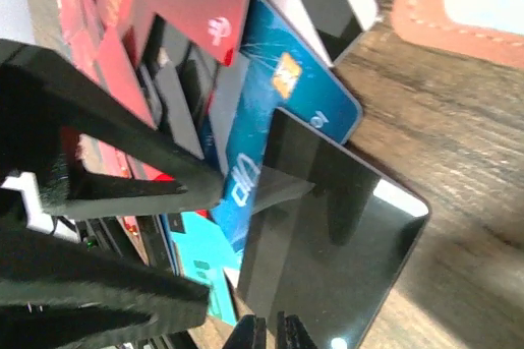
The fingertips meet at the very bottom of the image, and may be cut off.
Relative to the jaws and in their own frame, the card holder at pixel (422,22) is 0.03 m to the right, 0.07 m up and 0.01 m forward.
